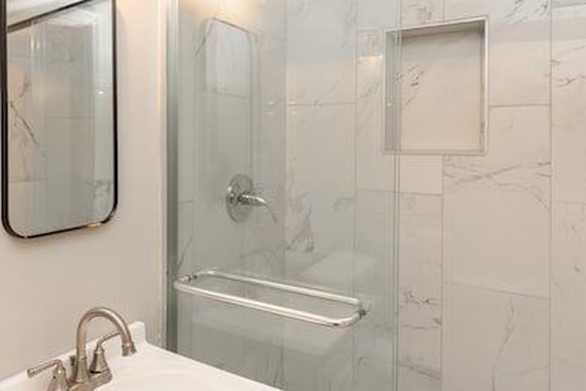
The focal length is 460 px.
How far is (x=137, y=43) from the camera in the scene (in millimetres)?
1320

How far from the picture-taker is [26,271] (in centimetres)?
103

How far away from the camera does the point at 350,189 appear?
4.35 feet

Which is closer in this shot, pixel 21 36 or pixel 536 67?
pixel 21 36

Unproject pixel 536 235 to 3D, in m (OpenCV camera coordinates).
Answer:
(0.82, 0.13, 1.70)

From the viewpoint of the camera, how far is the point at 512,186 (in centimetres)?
172

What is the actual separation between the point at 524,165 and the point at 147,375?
4.60ft

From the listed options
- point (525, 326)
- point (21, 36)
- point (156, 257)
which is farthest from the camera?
point (525, 326)

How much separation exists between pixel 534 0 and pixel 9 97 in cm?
166

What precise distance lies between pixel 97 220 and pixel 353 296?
750 millimetres

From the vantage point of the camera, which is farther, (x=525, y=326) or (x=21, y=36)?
(x=525, y=326)

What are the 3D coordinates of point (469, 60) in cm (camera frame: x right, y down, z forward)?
(65, -51, 179)

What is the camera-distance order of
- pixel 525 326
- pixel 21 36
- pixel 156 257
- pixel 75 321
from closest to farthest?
pixel 21 36, pixel 75 321, pixel 156 257, pixel 525 326

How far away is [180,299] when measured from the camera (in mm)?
1495

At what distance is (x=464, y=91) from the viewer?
1822mm

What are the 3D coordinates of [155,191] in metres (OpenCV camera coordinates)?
(-0.44, -0.01, 1.43)

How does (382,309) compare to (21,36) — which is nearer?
(21,36)

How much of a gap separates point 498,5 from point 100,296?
5.36ft

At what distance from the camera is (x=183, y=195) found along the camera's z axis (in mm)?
1491

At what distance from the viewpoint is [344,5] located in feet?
4.21

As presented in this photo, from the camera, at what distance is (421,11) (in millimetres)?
1792

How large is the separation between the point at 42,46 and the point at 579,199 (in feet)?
5.55

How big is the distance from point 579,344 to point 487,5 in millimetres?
1196
